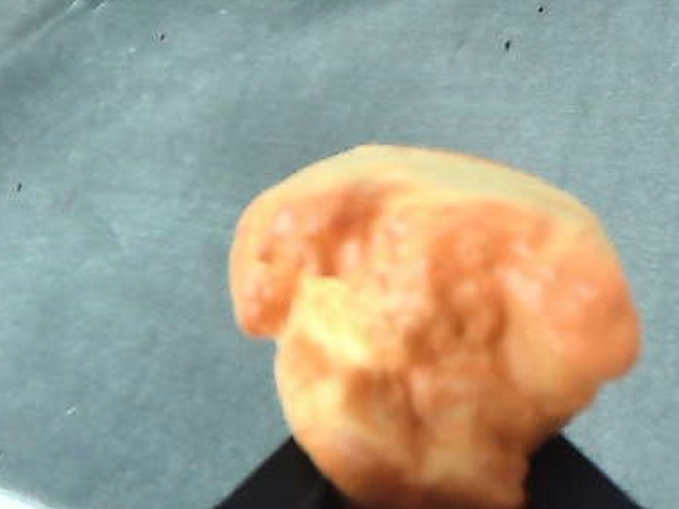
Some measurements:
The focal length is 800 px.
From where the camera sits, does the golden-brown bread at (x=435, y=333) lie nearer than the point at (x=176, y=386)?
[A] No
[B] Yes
B

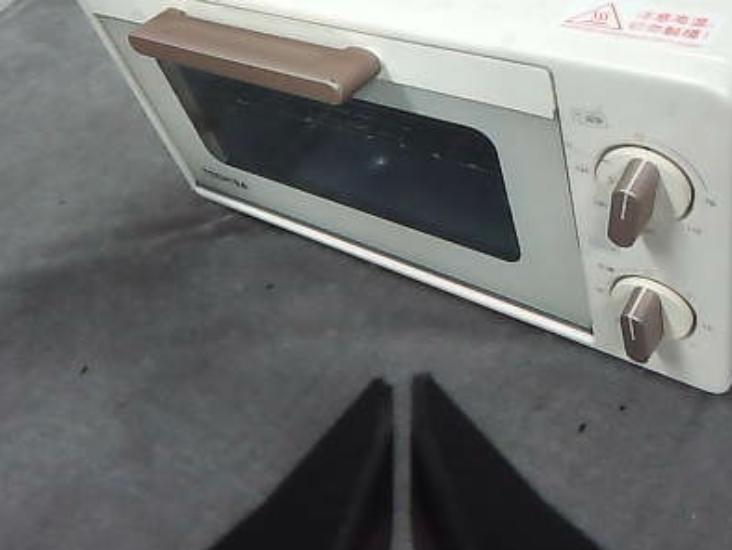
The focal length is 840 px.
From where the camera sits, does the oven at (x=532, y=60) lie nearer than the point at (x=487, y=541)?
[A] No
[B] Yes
A

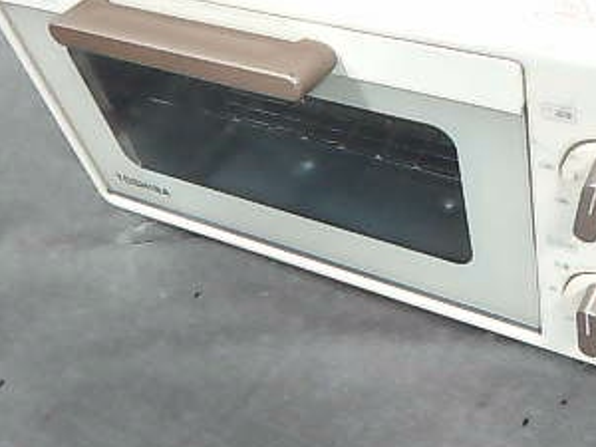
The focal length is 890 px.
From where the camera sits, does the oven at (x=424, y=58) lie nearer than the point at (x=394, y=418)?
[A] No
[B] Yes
B

